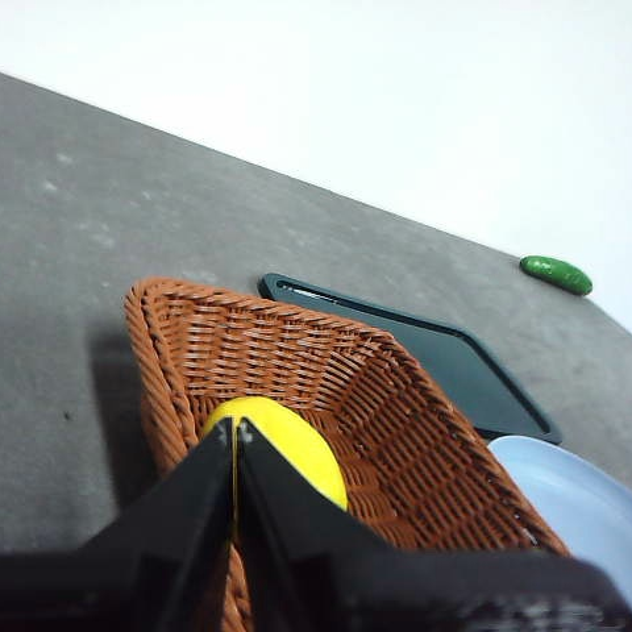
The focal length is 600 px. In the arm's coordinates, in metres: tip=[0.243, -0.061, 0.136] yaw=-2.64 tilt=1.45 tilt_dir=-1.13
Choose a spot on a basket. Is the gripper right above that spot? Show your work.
Basket: at (357, 396)
Where the gripper would land: below the image
Gap right in the image ≈ 0.131 m
Gap up in the image ≈ 0.208 m
Image right, in the arm's axes = (cos(yaw), sin(yaw)) = (cos(-2.64), sin(-2.64)) = (-0.877, -0.481)
Image up, in the arm's axes = (-sin(yaw), cos(yaw)) = (0.481, -0.877)
Move = gap right * image right + gap up * image up = 0.131 * (-0.877, -0.481) + 0.208 * (0.481, -0.877) = (-0.015, -0.245) m
Target = tip + move = (0.243, -0.061) + (-0.015, -0.245) = (0.228, -0.306) m
Length of the move = sqrt((-0.015)^2 + (-0.245)^2) = 0.245 m
Lined up (within 0.02 m)? 0.245 >= 0.02, so no
